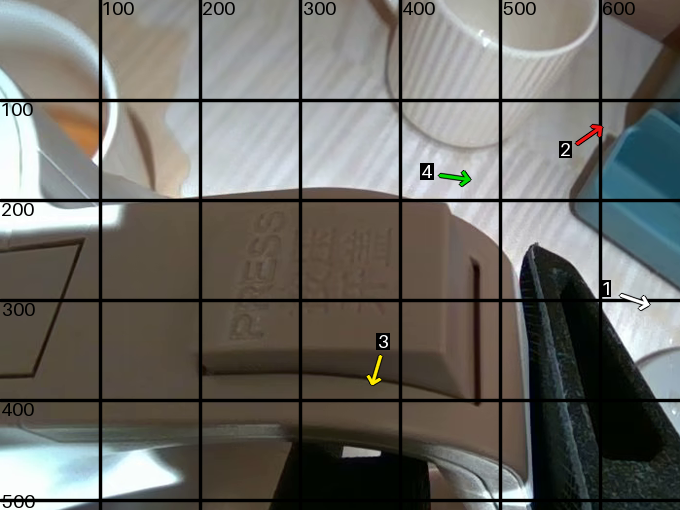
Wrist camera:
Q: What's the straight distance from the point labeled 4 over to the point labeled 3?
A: 288 millimetres.
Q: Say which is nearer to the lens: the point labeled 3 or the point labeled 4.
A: The point labeled 3.
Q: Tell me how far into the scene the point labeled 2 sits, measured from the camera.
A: 375 millimetres.
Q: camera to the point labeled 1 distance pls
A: 341 millimetres.
